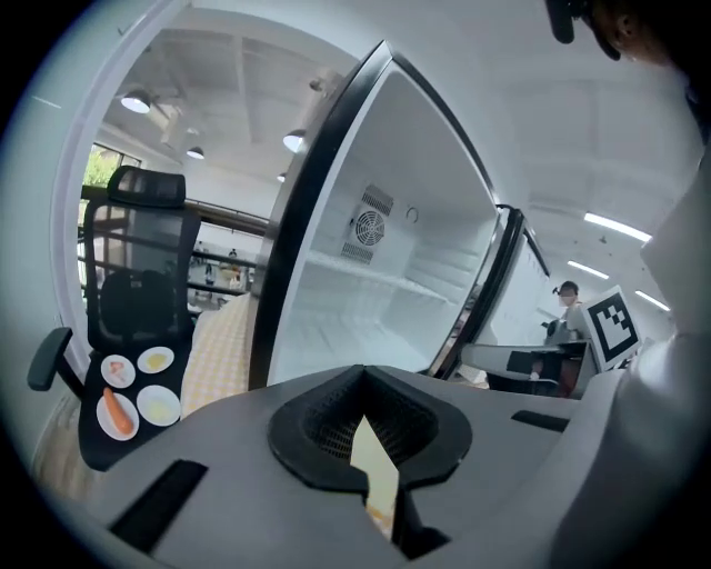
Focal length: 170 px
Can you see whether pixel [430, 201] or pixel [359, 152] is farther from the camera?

pixel [430, 201]

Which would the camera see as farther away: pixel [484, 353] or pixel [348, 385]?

pixel [484, 353]

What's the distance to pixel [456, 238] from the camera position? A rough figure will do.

15 inches

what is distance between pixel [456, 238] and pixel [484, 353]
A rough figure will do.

13 inches

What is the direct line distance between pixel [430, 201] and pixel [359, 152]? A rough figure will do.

9 inches

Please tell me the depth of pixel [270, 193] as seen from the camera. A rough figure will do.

163 inches

